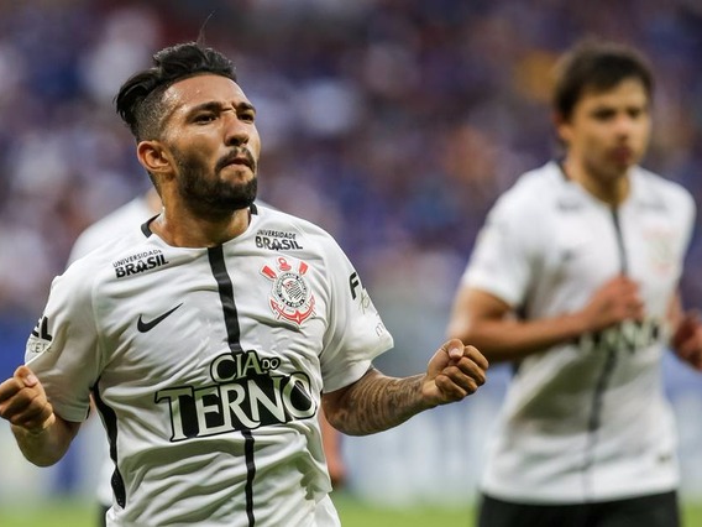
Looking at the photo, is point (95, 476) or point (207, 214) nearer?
point (207, 214)

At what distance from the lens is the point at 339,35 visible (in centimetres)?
3794

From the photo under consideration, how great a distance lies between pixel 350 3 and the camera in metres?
38.7

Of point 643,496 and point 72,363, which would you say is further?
point 643,496

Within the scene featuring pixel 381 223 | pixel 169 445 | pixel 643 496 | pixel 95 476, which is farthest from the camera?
pixel 381 223

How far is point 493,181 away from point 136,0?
5.71 m

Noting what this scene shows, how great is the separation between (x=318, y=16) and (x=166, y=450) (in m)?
30.4

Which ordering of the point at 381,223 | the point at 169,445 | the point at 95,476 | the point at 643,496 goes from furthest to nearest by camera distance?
the point at 381,223
the point at 95,476
the point at 643,496
the point at 169,445

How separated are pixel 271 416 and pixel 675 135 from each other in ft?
92.4

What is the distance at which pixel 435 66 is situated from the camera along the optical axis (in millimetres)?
37658

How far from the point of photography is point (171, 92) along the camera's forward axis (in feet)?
27.2

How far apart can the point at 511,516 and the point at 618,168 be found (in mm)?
1439

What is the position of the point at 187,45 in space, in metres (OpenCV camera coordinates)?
(-0.47, -0.63, 8.49)

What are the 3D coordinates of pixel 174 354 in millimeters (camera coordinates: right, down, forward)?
(-479, 247, 7999)

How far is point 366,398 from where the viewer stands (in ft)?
28.0

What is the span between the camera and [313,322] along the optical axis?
8.31 m

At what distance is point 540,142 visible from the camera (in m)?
35.5

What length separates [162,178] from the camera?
8.44 metres

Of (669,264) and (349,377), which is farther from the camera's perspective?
(669,264)

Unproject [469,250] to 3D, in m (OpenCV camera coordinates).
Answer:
(1.25, -0.14, 31.19)

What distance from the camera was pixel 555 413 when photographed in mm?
11447

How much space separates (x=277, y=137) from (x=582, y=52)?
23.0 metres

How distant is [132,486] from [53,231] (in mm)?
22928
